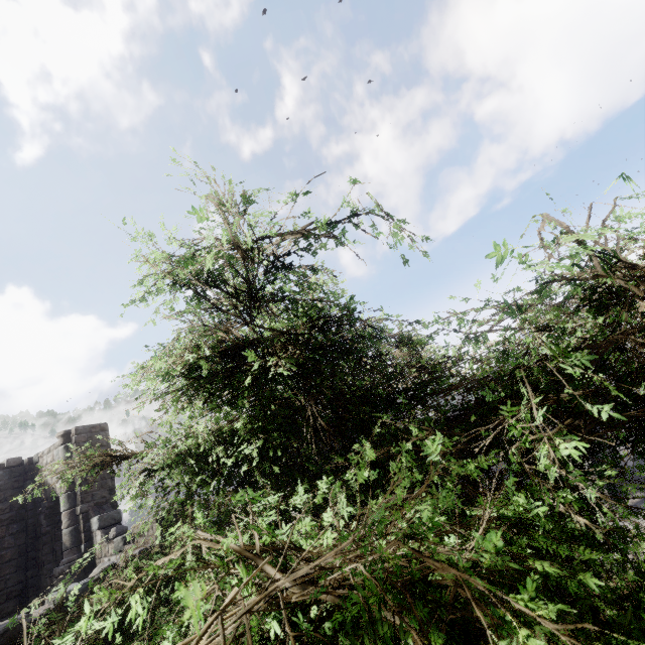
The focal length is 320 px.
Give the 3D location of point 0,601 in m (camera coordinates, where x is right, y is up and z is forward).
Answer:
(-12.99, -11.24, 13.01)

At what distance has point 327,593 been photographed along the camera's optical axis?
1421 mm

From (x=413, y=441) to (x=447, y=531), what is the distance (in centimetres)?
110

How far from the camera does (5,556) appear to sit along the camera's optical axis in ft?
44.7

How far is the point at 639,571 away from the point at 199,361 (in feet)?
12.8

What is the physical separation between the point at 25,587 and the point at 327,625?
19184mm

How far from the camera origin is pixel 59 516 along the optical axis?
47.2 feet

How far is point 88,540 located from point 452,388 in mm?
15342

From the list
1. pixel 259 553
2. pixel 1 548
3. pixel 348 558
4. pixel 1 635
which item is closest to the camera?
pixel 348 558

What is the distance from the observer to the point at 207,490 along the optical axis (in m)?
4.34

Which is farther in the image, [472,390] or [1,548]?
[1,548]

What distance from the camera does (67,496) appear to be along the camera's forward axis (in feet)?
41.0

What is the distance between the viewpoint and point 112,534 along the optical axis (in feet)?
38.5

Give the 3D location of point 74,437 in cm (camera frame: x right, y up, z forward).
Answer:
(-1013, -471, 1316)

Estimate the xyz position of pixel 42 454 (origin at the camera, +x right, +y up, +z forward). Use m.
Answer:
(-13.01, -6.12, 15.01)

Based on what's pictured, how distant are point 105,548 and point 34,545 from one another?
5.75 metres

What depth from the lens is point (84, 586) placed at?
8.27 m

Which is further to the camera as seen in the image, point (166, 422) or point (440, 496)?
point (166, 422)

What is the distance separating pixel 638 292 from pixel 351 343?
117 inches

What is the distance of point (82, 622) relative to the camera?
4.00ft

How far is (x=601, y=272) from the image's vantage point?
91.6 inches

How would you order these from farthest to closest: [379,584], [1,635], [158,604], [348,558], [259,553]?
[1,635]
[158,604]
[259,553]
[348,558]
[379,584]

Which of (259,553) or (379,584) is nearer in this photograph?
(379,584)
